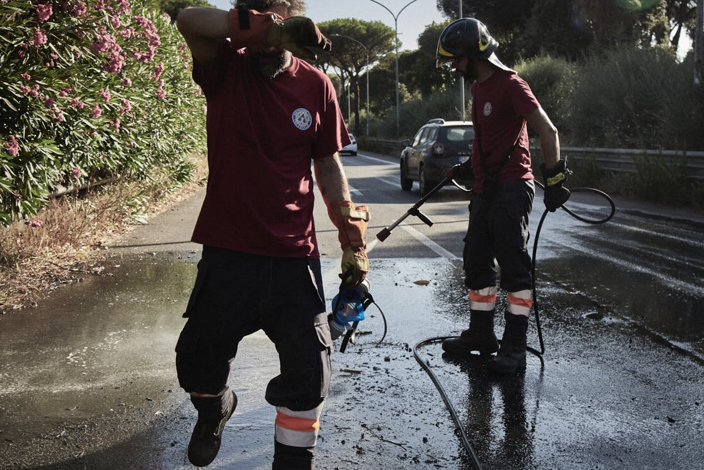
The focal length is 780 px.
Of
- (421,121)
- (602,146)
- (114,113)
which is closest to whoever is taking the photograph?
(114,113)

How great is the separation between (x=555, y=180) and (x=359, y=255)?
203 centimetres

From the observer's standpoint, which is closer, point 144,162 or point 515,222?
point 515,222

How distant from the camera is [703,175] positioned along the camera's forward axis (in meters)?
13.7

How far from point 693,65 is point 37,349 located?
15716 millimetres

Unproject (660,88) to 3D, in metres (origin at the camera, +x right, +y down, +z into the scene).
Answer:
(6.84, -3.26, 17.41)

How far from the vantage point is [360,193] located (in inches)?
667

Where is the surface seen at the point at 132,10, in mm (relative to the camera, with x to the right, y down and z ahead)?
(-2745, -2800, 9583)

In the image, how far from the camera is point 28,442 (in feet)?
11.3

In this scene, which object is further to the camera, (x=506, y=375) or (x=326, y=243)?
(x=326, y=243)

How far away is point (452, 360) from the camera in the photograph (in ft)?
16.2

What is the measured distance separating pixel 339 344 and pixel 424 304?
4.57 ft

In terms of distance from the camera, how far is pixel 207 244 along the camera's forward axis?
9.46 ft

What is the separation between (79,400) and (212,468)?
45.0 inches

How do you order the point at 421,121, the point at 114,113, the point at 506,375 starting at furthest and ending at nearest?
the point at 421,121, the point at 114,113, the point at 506,375

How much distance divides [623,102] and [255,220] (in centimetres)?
1857

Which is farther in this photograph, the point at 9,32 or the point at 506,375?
the point at 9,32

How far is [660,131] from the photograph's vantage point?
54.4ft

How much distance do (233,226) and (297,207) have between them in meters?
0.25

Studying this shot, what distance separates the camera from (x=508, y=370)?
15.0 ft

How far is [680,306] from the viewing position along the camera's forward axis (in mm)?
6296

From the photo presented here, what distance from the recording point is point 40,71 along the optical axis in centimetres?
569

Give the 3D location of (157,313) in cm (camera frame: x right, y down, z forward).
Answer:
(-149, 60, 591)
